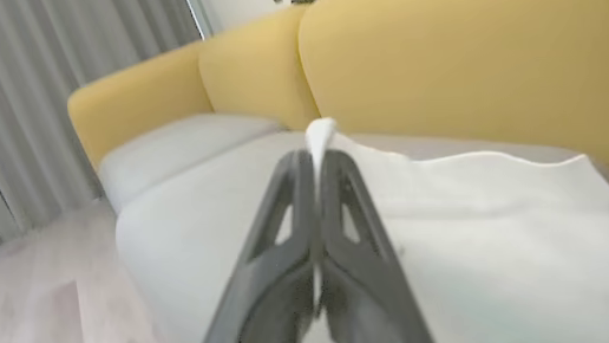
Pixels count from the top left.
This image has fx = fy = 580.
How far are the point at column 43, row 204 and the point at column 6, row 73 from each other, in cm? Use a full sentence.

A straight line from the point at column 43, row 204 to the point at column 6, row 73 would be 77.0 cm long.

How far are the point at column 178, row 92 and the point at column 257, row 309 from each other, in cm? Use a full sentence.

A straight line from the point at column 178, row 92 to the point at column 257, row 309 would be 275.1 cm long.

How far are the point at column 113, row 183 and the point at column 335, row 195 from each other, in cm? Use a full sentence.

A straight line from the point at column 113, row 183 to the point at column 335, row 195 would be 217.7 cm long.

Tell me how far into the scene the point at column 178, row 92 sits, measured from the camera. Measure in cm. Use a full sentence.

The point at column 178, row 92 is at a depth of 273.0 cm.

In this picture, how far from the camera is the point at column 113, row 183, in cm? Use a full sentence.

The range from the camera to the point at column 113, row 183 is 214.9 cm.

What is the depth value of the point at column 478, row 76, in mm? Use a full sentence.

The point at column 478, row 76 sits 1009 mm from the camera.

